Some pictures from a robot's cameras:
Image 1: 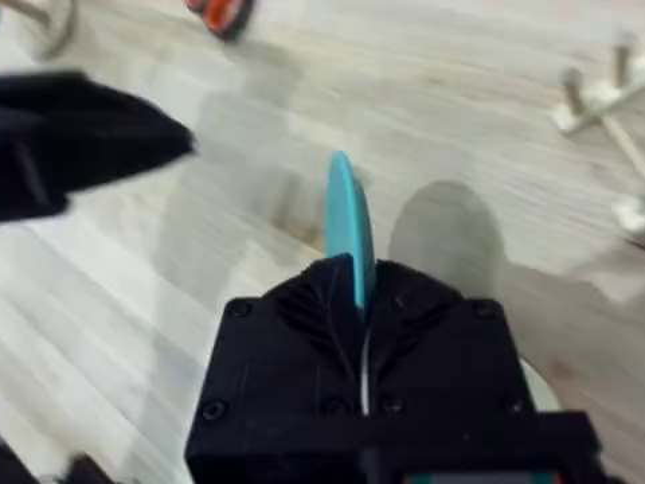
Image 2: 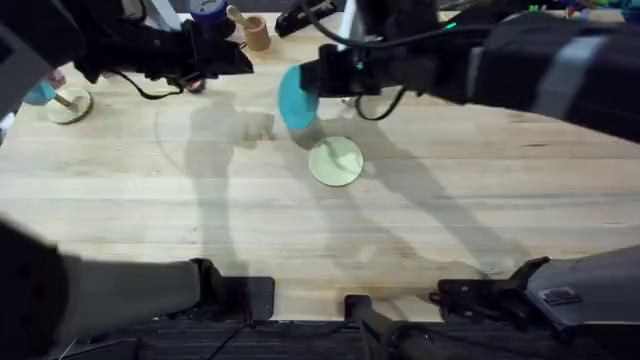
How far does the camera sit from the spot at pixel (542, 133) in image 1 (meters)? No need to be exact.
0.29
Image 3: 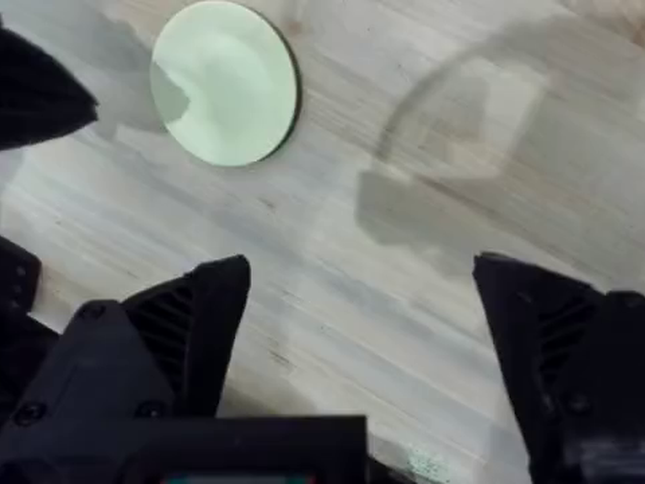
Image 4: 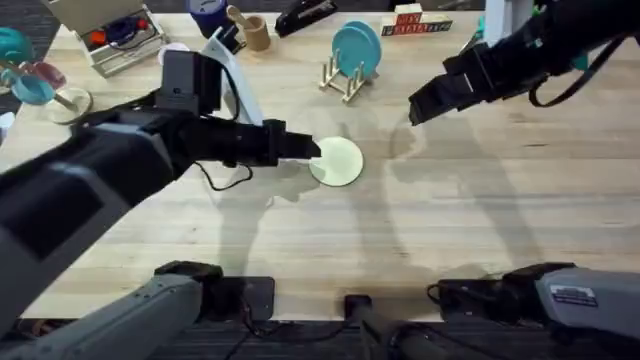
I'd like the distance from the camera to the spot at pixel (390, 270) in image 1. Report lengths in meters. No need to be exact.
0.18
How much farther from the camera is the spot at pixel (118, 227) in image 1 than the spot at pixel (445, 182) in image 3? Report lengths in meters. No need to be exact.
0.16
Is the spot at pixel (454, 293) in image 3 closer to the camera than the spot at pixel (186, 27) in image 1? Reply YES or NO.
YES
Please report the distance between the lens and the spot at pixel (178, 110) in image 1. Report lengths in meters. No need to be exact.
0.47
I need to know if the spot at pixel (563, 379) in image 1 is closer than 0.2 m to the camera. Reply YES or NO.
NO
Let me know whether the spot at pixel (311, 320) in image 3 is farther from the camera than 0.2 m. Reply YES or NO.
YES
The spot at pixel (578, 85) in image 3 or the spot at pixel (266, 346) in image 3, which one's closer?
spot at pixel (578, 85) in image 3
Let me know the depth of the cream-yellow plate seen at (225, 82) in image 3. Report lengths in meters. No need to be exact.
0.36
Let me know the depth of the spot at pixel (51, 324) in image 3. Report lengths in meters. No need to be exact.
0.51
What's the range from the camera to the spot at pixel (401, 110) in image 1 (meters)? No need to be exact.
0.35
